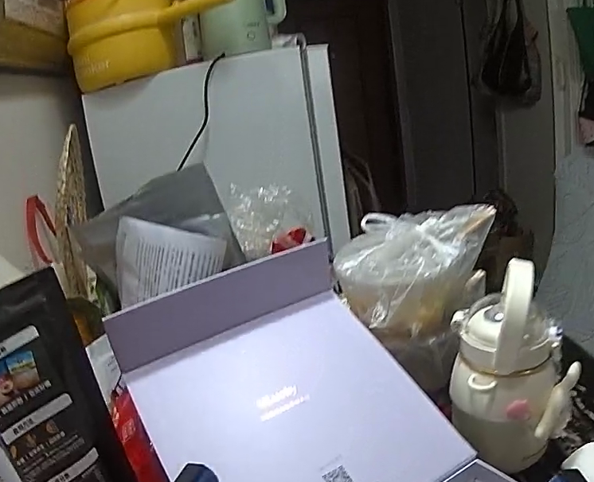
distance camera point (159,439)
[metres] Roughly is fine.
Approximately 0.35 metres.
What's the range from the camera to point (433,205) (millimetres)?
Estimated at 3689 millimetres.
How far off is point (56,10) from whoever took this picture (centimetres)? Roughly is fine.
Close to 86 centimetres.
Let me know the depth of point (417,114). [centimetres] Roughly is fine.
Point (417,114) sits about 364 centimetres away.
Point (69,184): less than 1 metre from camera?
Yes.
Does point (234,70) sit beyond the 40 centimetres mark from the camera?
Yes.
